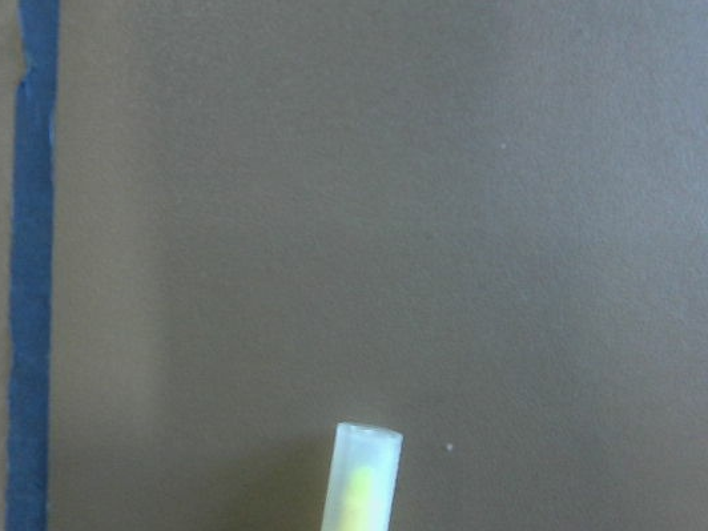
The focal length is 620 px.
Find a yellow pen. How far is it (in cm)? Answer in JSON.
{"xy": [366, 454], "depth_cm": 14.3}
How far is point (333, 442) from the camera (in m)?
0.15
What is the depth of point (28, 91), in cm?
15.1
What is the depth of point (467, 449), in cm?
15.5
